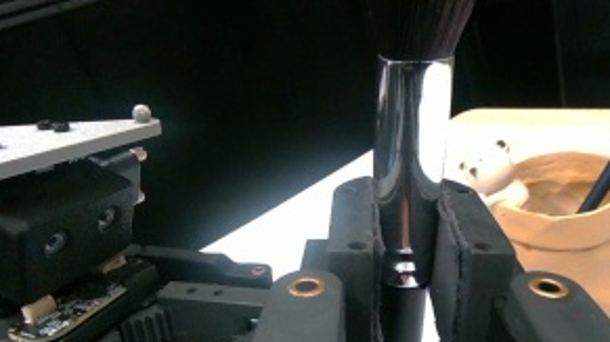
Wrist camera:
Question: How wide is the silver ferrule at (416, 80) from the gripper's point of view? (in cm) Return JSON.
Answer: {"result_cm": 1.3}

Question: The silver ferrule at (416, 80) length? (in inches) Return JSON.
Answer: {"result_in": 1.7}

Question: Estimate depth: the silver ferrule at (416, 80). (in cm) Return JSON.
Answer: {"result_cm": 8.0}

